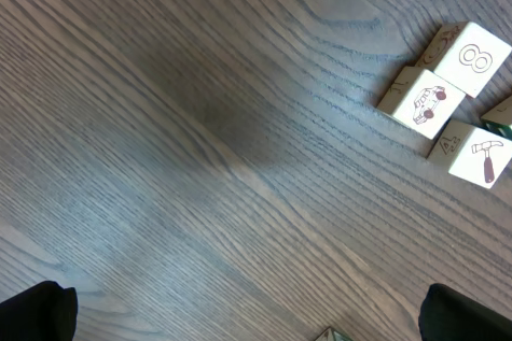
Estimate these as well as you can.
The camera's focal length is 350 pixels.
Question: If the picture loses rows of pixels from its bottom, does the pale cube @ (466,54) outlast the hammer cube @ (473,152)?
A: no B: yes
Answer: B: yes

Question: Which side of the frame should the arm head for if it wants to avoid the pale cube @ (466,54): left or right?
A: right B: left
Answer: B: left

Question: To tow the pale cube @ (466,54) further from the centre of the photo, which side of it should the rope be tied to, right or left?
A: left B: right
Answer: B: right

